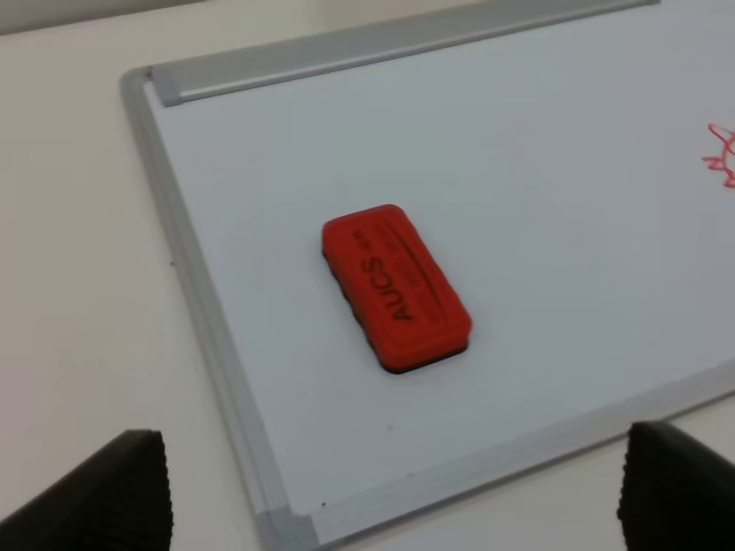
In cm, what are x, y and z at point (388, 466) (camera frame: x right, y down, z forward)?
(0.8, 10.1, 37.6)

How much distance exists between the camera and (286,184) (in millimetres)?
503

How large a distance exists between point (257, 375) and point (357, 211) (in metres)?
0.13

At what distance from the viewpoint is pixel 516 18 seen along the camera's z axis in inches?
25.24

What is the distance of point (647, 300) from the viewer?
46.0 cm

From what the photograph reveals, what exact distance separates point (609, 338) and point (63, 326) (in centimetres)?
33.3

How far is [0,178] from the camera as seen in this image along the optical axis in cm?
48.6

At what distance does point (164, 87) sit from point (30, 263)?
0.609ft

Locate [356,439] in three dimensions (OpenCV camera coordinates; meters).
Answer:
(-0.009, 0.088, 0.385)

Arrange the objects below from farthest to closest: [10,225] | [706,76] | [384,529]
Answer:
[706,76], [10,225], [384,529]

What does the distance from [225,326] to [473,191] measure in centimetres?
20.8

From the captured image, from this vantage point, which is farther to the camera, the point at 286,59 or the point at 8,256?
the point at 286,59

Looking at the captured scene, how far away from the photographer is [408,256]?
44.8 cm

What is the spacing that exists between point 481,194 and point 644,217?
118 mm

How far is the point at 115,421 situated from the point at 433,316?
0.19m

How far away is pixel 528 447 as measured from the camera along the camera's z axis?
39.0 cm

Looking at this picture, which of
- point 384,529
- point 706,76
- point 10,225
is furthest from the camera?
point 706,76

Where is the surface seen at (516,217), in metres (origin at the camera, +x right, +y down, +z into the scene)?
(0.102, -0.044, 0.499)

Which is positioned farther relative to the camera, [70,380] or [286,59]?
[286,59]

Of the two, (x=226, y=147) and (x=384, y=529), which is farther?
(x=226, y=147)

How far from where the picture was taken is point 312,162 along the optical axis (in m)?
0.52

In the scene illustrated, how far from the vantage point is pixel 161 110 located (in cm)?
54.0

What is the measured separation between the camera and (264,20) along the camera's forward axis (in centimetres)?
62.8
